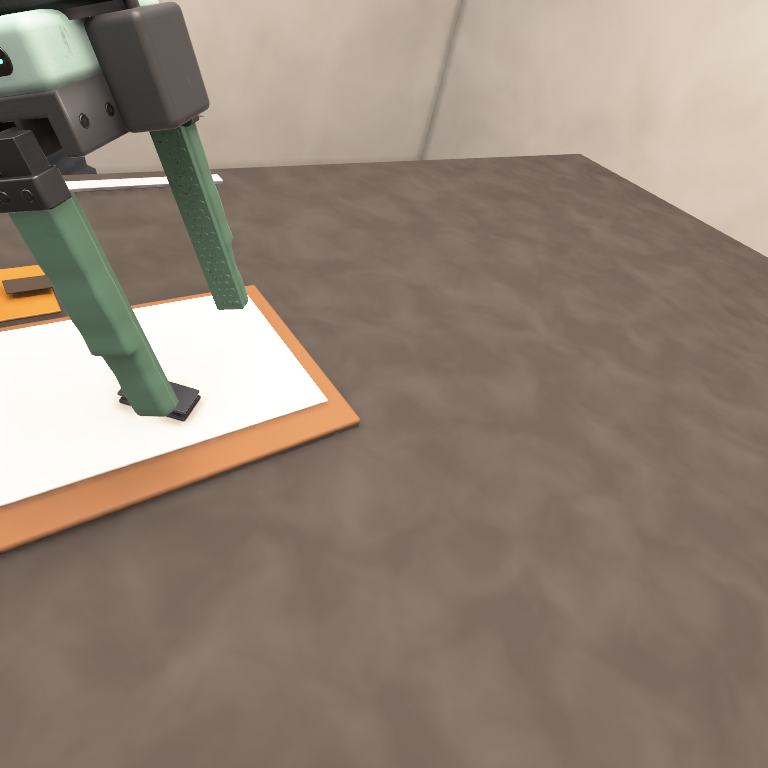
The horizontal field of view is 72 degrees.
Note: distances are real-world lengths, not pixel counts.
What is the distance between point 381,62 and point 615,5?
92.6 centimetres

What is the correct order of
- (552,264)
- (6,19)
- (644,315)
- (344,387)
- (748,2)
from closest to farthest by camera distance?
(6,19), (344,387), (644,315), (552,264), (748,2)

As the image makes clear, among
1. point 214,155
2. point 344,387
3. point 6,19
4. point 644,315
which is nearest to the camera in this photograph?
point 6,19

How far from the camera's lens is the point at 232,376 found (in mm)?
340

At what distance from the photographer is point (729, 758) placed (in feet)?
0.789

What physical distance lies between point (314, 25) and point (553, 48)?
910 mm

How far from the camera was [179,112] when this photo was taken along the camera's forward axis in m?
0.191

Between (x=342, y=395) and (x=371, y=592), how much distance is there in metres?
0.138

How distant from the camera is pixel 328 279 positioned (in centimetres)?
45.9

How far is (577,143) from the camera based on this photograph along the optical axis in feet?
6.656

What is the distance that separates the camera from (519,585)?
0.282 m

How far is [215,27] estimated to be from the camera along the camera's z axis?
5.991 ft

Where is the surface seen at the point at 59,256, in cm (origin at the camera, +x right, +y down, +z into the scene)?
(-11.5, -4.5, 18.7)

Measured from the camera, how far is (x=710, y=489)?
14.51 inches

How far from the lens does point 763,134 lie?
1.559 m

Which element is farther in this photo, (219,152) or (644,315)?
(219,152)

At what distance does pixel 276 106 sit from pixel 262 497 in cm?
221.4

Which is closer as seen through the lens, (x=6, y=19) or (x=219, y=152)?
(x=6, y=19)

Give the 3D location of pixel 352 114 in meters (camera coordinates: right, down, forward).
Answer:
(-0.139, -1.193, 2.344)

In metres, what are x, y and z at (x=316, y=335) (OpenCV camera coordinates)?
(-0.051, -0.037, 0.400)

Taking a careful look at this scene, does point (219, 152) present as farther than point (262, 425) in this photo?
Yes

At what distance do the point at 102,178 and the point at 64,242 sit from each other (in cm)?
38.6

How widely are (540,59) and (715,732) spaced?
7.713ft
